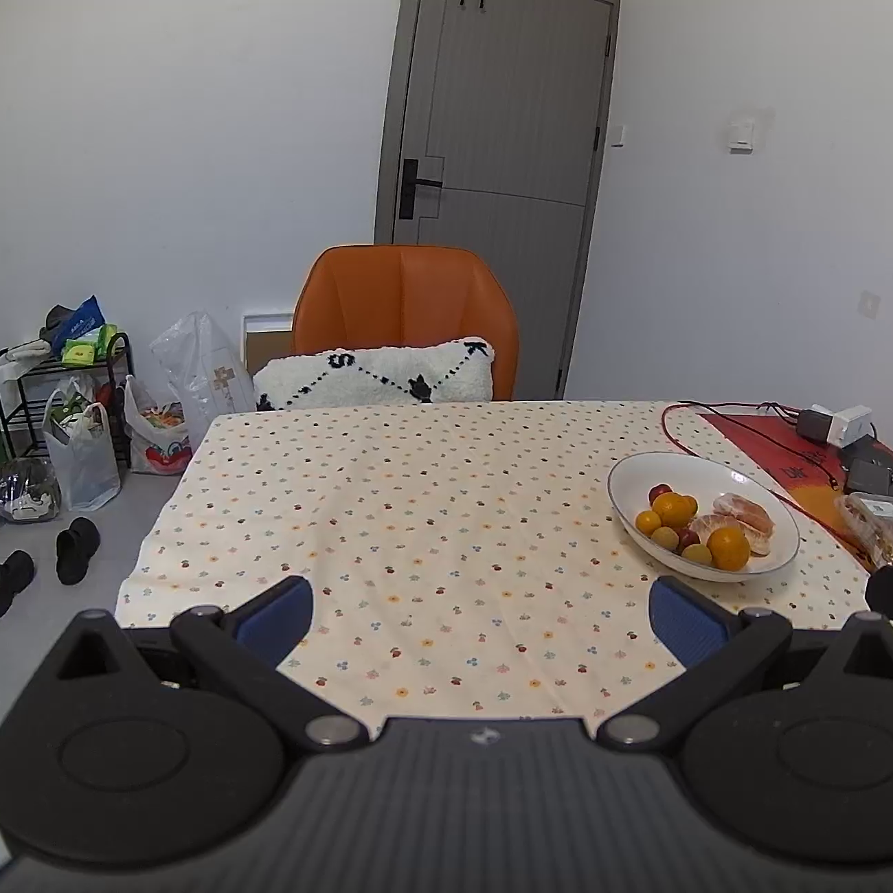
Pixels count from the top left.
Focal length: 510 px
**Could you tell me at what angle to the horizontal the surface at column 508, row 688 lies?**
0 deg

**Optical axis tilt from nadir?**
62 deg

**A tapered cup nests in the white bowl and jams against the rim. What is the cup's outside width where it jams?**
18.8 cm

